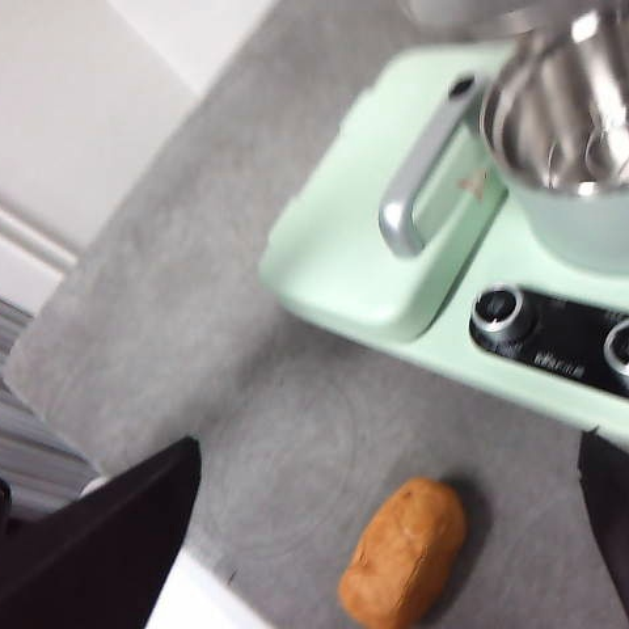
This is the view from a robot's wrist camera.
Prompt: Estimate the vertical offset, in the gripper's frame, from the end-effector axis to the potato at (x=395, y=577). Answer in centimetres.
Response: 19.1 cm down.

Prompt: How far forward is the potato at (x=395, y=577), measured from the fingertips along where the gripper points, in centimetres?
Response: Approximately 15.7 cm.

